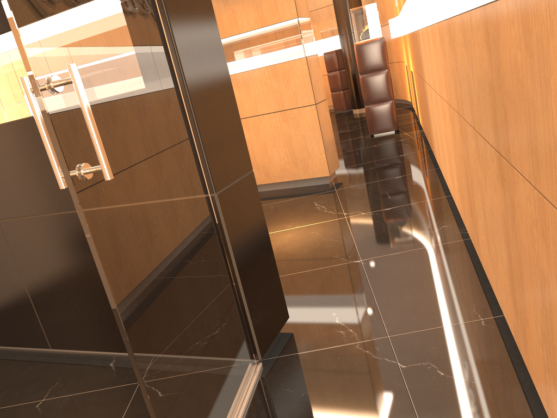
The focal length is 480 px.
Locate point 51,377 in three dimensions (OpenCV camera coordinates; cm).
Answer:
(-133, 99, 283)

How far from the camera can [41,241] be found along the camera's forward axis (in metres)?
2.74

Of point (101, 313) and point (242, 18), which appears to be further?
point (242, 18)

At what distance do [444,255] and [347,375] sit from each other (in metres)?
1.31

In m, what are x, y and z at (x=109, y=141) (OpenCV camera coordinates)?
(-0.52, -0.21, 1.49)

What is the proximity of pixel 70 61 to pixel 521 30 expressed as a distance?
1.22 metres

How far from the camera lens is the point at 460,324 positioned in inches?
95.0

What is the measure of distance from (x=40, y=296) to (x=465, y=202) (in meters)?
2.69

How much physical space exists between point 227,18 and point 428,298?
400 cm

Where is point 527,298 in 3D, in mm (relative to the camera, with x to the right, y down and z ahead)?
(854, 306, 1651)

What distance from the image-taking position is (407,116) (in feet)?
29.9

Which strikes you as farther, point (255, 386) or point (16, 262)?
point (16, 262)

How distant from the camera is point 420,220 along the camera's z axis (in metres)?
3.88

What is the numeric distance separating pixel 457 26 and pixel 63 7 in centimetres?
174

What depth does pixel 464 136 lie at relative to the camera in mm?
2617

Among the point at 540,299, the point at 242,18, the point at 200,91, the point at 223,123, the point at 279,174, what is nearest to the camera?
the point at 540,299

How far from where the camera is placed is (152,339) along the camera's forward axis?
1.55 m

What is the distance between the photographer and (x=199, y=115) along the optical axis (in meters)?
2.11

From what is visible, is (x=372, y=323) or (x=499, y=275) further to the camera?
(x=372, y=323)

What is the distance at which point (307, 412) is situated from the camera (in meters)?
2.06

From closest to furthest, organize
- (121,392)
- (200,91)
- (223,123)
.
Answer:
(200,91)
(223,123)
(121,392)

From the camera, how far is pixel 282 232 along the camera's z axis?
14.3 feet

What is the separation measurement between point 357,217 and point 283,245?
743 mm
